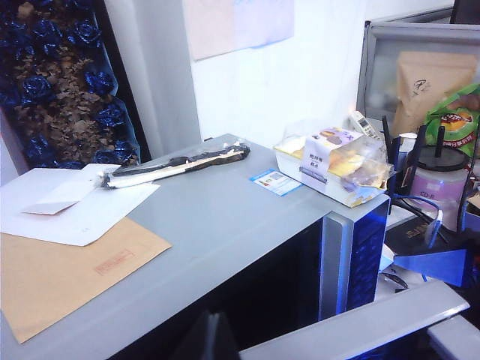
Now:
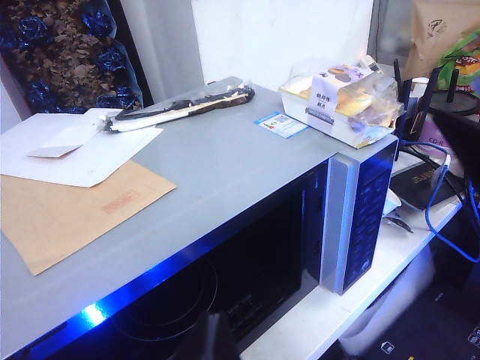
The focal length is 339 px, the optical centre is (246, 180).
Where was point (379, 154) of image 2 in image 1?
[372, 213]
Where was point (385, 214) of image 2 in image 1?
[381, 270]
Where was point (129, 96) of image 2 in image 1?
[127, 150]
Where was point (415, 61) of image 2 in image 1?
[403, 117]
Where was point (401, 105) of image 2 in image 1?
[391, 166]
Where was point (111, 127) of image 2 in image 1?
[108, 184]
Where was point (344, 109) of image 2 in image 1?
[336, 169]
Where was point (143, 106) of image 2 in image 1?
[140, 160]
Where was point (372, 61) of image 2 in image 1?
[361, 117]
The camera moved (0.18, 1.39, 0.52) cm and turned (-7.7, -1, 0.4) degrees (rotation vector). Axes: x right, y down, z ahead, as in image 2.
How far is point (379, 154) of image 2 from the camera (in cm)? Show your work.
Same point in image 1: (372, 213)
Lens distortion: small
Without the rotation = (372, 213) rotated by (7.7, 1, -0.4) degrees = (378, 166)
Disparity in y = 166 − 154 = 12 px
Pixels from centre = 166 − 180 = -14 px
Depth = (focal length × move down − pixels from centre × move ahead) / disparity = (339 × 1.39 − (-14) × 0.52) / 12 = (471.21 − (-7.28)) / 12 = 478.49 / 12 = 39.9 cm
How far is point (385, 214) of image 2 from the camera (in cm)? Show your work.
Same point in image 1: (381, 270)
Lens distortion: small
Without the rotation = (381, 270) rotated by (7.7, 1, -0.4) degrees = (385, 222)
Disparity in y = 222 − 214 = 8 px, too small to triangulate
Depth ≈ 62.0 cm
